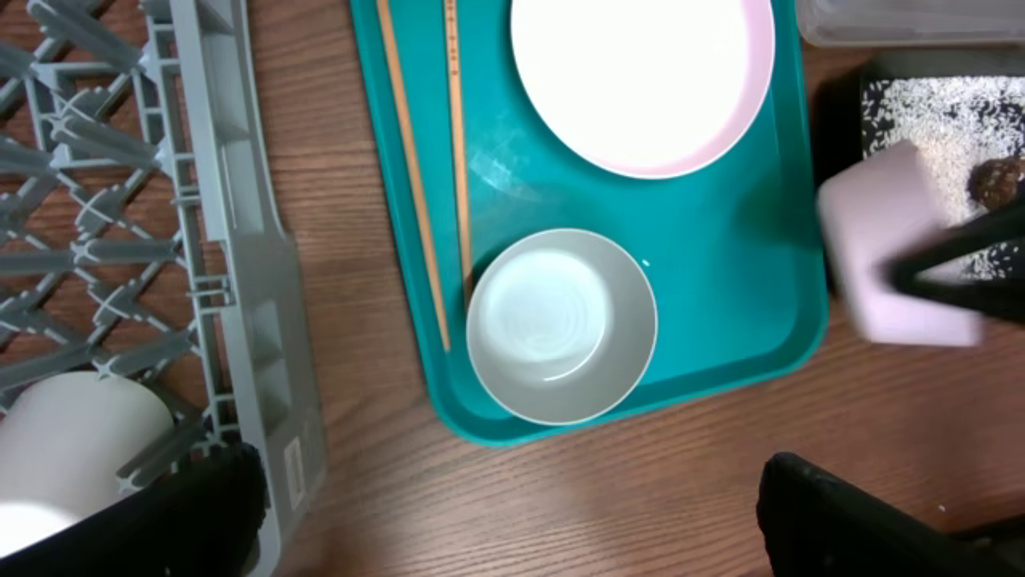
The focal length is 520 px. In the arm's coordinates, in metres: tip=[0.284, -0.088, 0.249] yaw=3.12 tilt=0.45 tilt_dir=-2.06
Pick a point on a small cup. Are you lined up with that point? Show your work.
Small cup: pixel (564, 313)
Where the gripper would land: (431, 319)
Error right in the picture ≈ 0.090 m
Error up in the picture ≈ 0.003 m
Picture right, in the arm's axes = (cos(yaw), sin(yaw)) = (cos(3.12), sin(3.12)) = (-1.000, 0.022)
Picture up, in the arm's axes = (-sin(yaw), cos(yaw)) = (-0.022, -1.000)
Move = error right × picture right + error up × picture up = 0.090 × (-1.000, 0.022) + 0.003 × (-0.022, -1.000) = (-0.090, -0.001) m
Target = tip + move = (0.284, -0.088) + (-0.090, -0.001) = (0.194, -0.089) m
Length of the move = √((-0.090)² + (-0.001)²) = 0.090 m
Lined up (within 0.02 m)? 0.090 ≥ 0.02, so no
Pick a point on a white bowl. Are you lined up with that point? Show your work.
White bowl: pixel (646, 71)
Where the gripper would land: (431, 319)
Error right in the picture ≈ 0.145 m
Error up in the picture ≈ 0.169 m
Picture right, in the arm's axes = (cos(yaw), sin(yaw)) = (cos(3.12), sin(3.12)) = (-1.000, 0.022)
Picture up, in the arm's axes = (-sin(yaw), cos(yaw)) = (-0.022, -1.000)
Move = error right × picture right + error up × picture up = 0.145 × (-1.000, 0.022) + 0.169 × (-0.022, -1.000) = (-0.149, -0.166) m
Target = tip + move = (0.284, -0.088) + (-0.149, -0.166) = (0.135, -0.254) m
Length of the move = √((-0.149)² + (-0.166)²) = 0.223 m
Lined up (within 0.02 m)? 0.223 ≥ 0.02, so no
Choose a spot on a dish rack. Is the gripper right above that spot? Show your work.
Dish rack: pixel (194, 145)
Where the gripper would land: (431, 319)
Error right in the picture ≈ -0.106 m
Error up in the picture ≈ 0.087 m
Picture right, in the arm's axes = (cos(yaw), sin(yaw)) = (cos(3.12), sin(3.12)) = (-1.000, 0.022)
Picture up, in the arm's axes = (-sin(yaw), cos(yaw)) = (-0.022, -1.000)
Move = error right × picture right + error up × picture up = -0.106 × (-1.000, 0.022) + 0.087 × (-0.022, -1.000) = (0.104, -0.089) m
Target = tip + move = (0.284, -0.088) + (0.104, -0.089) = (0.388, -0.177) m
Length of the move = √(0.104² + (-0.089)²) = 0.137 m
Lined up (within 0.02 m)? 0.137 ≥ 0.02, so no
